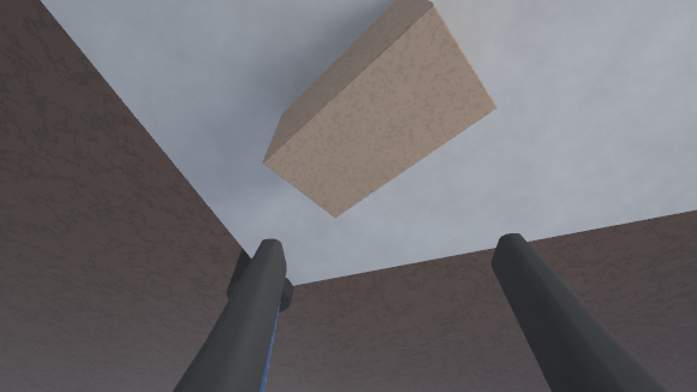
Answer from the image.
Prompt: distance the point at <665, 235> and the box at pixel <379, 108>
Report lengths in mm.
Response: Roughly 2150 millimetres in a straight line.

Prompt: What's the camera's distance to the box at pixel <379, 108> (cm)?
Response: The depth is 17.6 centimetres.

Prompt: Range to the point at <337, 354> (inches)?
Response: 96.9 inches or so.

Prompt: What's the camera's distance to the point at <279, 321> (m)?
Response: I'd say 2.114 metres.

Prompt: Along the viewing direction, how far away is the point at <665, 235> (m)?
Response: About 1.547 metres.

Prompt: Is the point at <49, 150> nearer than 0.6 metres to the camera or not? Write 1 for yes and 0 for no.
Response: 0

